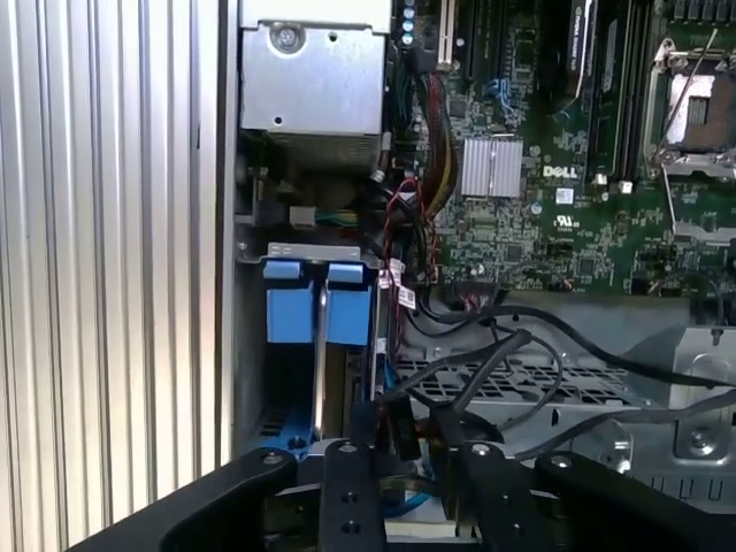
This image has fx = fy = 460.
What's nearer the camera in this picture, the point at [408, 291] or the point at [92, 204]?
Answer:
the point at [408, 291]
What is the distance between the camera and the point at [504, 185]?
Answer:
34.5 cm
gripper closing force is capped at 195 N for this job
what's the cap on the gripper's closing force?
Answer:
195 N
Please tell me the depth of the point at [347, 317] as seen from the camera.
Answer:
22.1 cm
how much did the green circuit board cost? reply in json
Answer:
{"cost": null, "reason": "can't tell the price from a photo"}
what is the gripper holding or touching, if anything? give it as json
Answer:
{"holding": "unclear", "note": "there are dark cables and a black connector around the fingers, but i can't tell if they're gripped"}
Which has more distance from the camera: the point at [598, 439] or the point at [191, 200]?
Answer:
the point at [191, 200]
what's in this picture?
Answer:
an open computer case seen from above, with a green dell motherboard, a metal box, blue plastic parts and lots of cables, next to a ridged metal surface and with black gripper fingers at the bottom.
